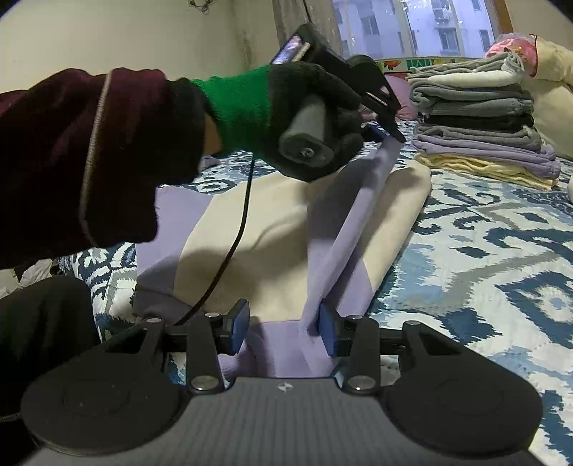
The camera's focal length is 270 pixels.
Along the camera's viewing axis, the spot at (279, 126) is 170 mm out.
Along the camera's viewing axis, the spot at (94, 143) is 104 mm out.
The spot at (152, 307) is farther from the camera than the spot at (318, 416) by 153 mm.
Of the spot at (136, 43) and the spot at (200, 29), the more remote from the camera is the spot at (200, 29).
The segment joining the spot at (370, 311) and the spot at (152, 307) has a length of 170 mm.
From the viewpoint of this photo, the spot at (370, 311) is 161 mm away.
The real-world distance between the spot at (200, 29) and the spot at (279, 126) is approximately 2425 mm.
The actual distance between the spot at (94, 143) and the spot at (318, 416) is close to 147 mm.
